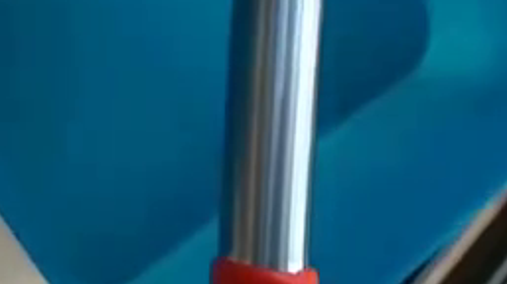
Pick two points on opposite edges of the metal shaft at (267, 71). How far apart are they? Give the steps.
Actual size ≈ 1.2 cm
Endpoints: (228, 69), (315, 75)
Apparent size = √((315 - 228)² + (75 - 69)²) = 87 px
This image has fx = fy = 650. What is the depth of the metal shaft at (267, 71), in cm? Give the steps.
Depth = focal length × actual size / apparent size = 650 × 1.2 / 87 = 9.0 cm
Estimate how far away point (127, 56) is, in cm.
18.8
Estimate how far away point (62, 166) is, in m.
0.188
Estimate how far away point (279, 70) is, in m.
0.090
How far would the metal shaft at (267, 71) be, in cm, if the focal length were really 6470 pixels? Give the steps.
Depth = focal length × actual size / apparent size = 6470 × 1.2 / 87 = 89.2 cm
